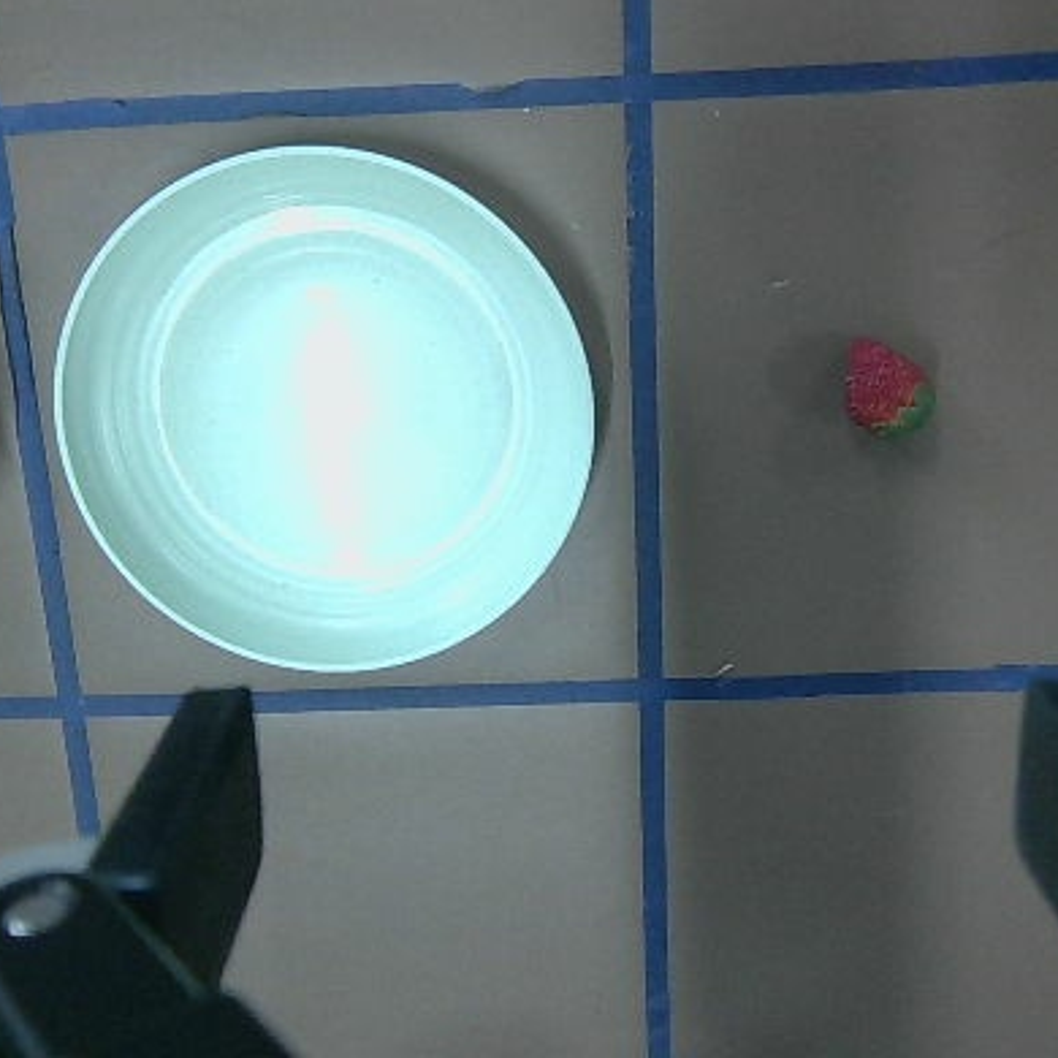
- how wide the plate @ [326, 405] is? A rough figure will do. Answer in a sentence.
- I'd put it at 8 inches.
- Quick check: width of the strawberry @ [888, 386]? A rough figure will do. Tell me briefly.
- About 1 inch across.
